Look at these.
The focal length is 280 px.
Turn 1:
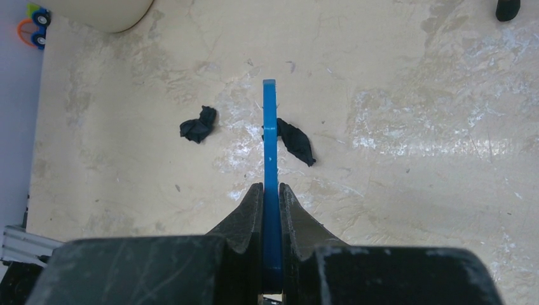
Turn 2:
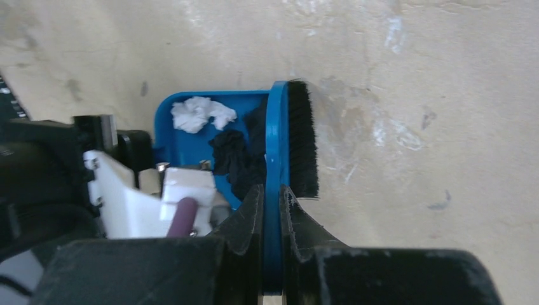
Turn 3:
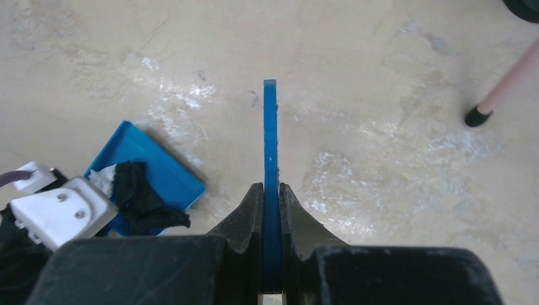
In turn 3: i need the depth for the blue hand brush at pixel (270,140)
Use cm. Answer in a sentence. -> The blue hand brush at pixel (270,140) has a depth from the camera of 15.9 cm.
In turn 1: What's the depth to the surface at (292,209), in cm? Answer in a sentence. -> The surface at (292,209) has a depth from the camera of 10.9 cm.
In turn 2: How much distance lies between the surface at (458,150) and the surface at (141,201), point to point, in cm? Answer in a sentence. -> The straight-line distance between the surface at (458,150) and the surface at (141,201) is 21.6 cm.
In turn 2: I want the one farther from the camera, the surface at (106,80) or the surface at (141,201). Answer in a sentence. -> Given the surface at (106,80) and the surface at (141,201), the farther one from the lens is the surface at (106,80).
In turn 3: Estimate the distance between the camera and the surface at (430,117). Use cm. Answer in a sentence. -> The camera is separated from the surface at (430,117) by 31.7 cm.
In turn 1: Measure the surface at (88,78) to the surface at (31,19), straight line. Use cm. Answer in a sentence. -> The distance from the surface at (88,78) to the surface at (31,19) is 23.6 cm.
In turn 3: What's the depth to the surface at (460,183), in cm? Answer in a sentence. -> The picture puts the surface at (460,183) at a depth of 32.3 cm.
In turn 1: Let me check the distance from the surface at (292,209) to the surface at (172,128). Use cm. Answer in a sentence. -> The surface at (292,209) and the surface at (172,128) are 41.9 cm apart.
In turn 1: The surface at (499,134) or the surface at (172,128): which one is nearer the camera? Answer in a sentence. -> Looking at the surface at (499,134) and the surface at (172,128), what sits nearer the lens is the surface at (499,134).
